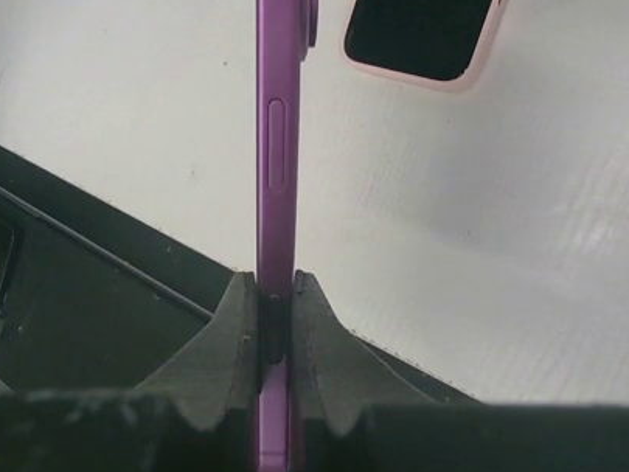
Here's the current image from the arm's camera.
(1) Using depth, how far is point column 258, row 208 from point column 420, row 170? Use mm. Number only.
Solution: 201
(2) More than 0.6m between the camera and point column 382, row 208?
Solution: nope
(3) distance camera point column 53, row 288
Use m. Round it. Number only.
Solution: 0.43
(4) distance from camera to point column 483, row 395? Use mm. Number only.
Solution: 289
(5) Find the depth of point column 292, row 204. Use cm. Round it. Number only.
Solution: 11
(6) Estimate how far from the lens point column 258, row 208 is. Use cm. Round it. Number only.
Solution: 11
